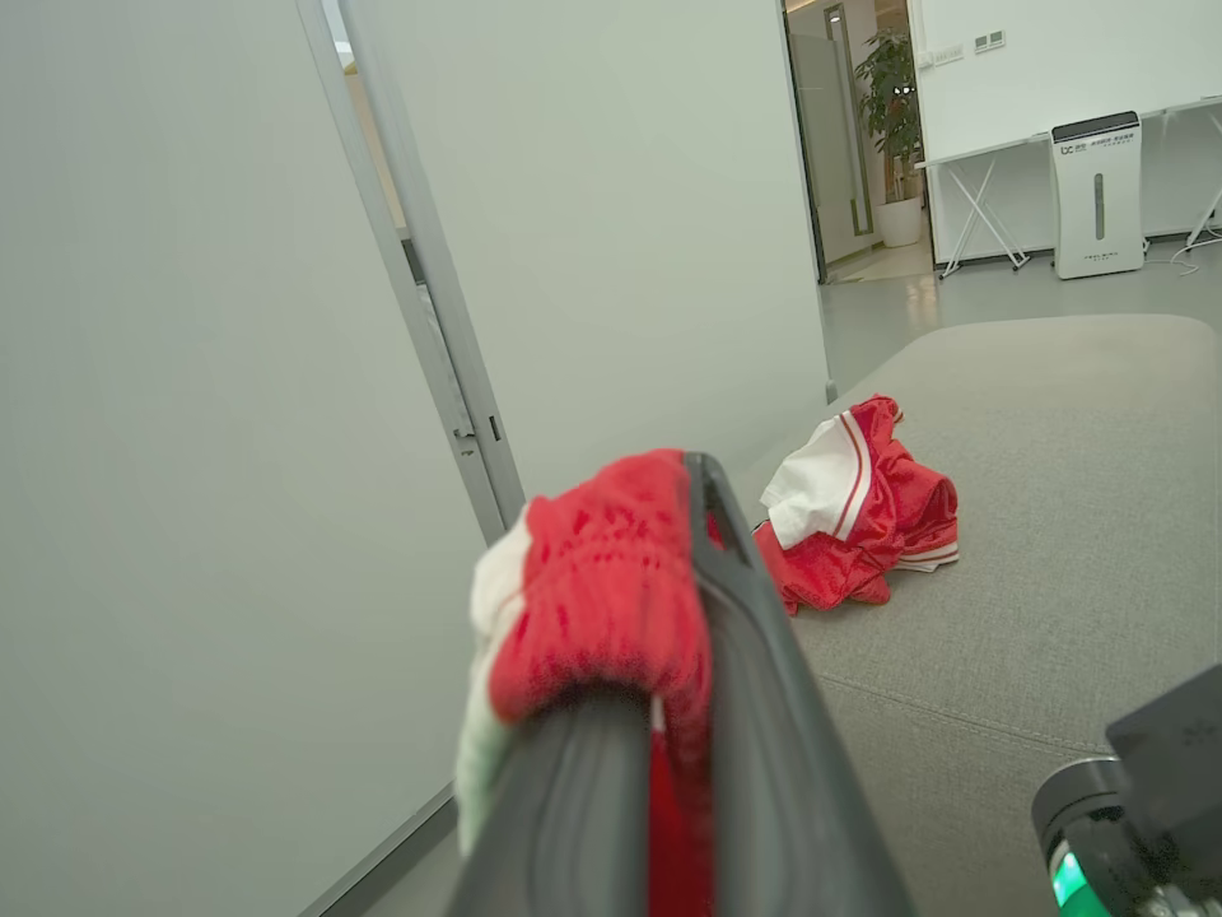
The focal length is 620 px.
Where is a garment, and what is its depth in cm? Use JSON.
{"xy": [861, 504], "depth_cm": 51.3}
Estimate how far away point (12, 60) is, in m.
0.47
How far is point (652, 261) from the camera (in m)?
1.06
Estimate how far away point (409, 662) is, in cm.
76.6
